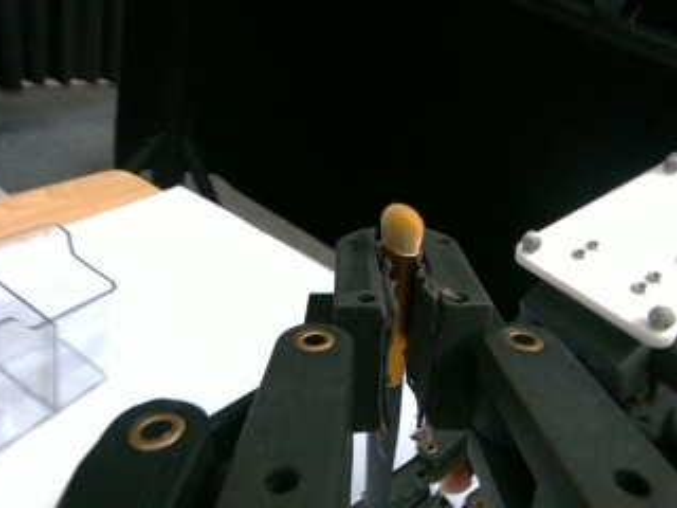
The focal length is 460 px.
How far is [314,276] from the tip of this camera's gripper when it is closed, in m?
0.41

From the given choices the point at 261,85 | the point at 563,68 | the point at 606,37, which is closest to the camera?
the point at 606,37

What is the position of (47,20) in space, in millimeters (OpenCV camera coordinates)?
(-1246, -1002, 1984)

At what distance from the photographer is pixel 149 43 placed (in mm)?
1302

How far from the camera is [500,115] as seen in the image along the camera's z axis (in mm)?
1069

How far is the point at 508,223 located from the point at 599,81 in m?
0.37

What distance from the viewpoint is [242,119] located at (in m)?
1.49

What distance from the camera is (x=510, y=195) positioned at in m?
1.12

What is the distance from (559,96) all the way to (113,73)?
220.6cm

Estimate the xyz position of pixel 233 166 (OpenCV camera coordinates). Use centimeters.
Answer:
(-35.7, -30.0, 158.1)

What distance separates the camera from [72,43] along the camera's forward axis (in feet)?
6.87

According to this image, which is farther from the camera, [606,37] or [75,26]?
[75,26]

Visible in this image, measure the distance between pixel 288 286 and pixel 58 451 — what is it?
254 mm

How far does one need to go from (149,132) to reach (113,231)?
1104mm

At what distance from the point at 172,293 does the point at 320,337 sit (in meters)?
0.39

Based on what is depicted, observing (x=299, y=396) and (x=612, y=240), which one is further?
(x=612, y=240)

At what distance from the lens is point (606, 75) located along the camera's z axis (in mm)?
925

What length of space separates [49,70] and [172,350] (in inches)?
90.63

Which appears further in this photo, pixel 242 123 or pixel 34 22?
pixel 34 22

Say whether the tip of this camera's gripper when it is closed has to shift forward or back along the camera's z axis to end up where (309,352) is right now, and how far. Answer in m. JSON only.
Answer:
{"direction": "back", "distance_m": 0.042}

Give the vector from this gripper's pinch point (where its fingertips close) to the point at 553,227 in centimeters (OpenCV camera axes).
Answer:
(6.5, -1.7, 5.0)

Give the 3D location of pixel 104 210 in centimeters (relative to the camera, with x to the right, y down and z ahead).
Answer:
(-26.6, -4.9, 52.7)

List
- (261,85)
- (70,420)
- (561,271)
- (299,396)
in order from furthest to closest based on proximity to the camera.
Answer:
(261,85) > (70,420) > (561,271) > (299,396)

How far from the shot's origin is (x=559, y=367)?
2.63 inches

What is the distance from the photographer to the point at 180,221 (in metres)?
0.52

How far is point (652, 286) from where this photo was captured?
0.460 feet

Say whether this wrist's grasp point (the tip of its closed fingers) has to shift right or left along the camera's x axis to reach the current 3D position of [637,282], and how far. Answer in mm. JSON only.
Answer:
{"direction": "right", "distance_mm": 81}
